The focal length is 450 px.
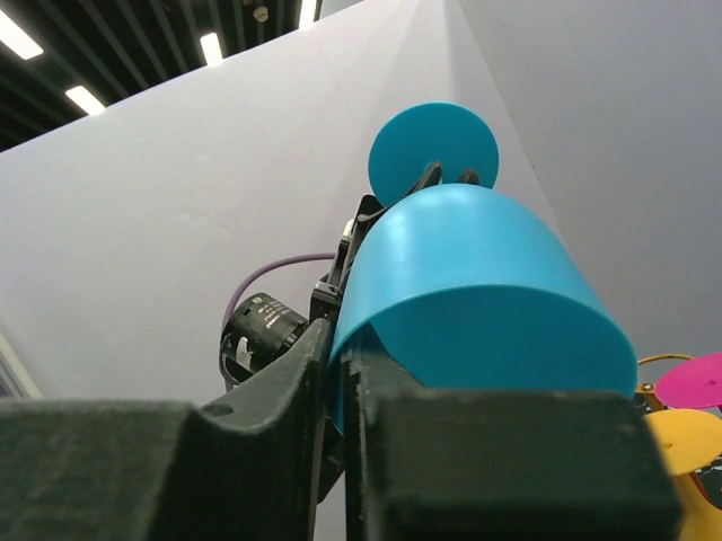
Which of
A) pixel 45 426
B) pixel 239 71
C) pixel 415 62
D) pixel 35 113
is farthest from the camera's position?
pixel 35 113

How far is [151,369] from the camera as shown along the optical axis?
806mm

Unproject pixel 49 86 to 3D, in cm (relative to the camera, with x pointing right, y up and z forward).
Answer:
(-189.2, 114.1, 265.3)

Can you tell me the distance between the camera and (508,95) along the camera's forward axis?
890 mm

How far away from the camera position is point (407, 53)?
86.6 cm

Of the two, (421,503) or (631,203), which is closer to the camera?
(421,503)

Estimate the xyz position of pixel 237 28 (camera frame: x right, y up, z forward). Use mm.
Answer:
(-844, 1670, 2983)

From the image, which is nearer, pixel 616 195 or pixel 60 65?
pixel 616 195

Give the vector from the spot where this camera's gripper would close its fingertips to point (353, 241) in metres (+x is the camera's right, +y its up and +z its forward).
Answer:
(0.002, 0.039, 0.155)

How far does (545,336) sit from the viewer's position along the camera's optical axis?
0.524ft

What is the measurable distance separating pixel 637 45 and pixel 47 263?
3.289 ft

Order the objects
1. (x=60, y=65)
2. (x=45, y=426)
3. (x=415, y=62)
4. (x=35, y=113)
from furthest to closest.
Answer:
(x=35, y=113) > (x=60, y=65) > (x=415, y=62) > (x=45, y=426)

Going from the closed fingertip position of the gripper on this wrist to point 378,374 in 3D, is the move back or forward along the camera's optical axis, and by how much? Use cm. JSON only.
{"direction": "back", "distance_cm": 5.8}

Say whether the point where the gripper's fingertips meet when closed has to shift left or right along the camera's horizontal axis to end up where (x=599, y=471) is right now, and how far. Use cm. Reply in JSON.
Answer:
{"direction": "right", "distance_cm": 2.5}

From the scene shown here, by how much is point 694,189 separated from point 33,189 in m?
1.065

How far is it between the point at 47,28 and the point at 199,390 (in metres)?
2.550

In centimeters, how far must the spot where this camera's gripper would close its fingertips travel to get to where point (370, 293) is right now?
2.4

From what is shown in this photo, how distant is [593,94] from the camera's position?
0.713 meters

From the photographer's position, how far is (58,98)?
2.849 meters

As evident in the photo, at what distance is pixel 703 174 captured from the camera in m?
0.613

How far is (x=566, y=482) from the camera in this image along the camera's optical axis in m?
0.030

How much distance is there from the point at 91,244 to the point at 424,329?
2.605 feet

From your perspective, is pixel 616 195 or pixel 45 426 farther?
pixel 616 195

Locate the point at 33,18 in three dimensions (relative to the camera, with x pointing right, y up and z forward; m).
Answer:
(-1.677, 1.308, 2.245)

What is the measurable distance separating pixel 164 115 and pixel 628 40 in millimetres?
757

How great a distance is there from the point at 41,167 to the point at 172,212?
0.232 metres

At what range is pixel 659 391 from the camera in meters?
0.360
